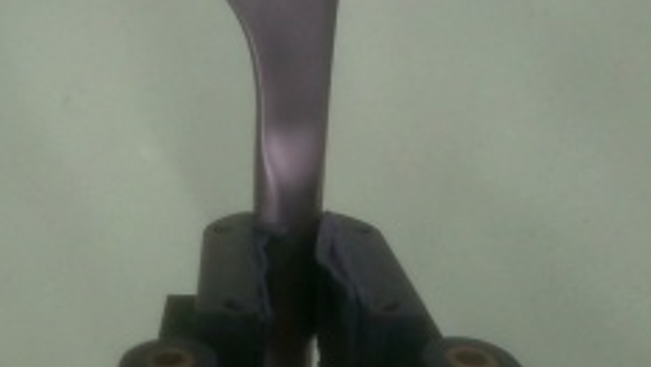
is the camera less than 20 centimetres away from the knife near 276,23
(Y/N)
Y.
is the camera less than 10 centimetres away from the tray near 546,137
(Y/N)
N.
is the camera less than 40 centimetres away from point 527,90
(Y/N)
Y.
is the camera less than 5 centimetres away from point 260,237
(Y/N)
N.
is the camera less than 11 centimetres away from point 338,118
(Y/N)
N.
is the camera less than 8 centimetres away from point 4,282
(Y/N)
N.
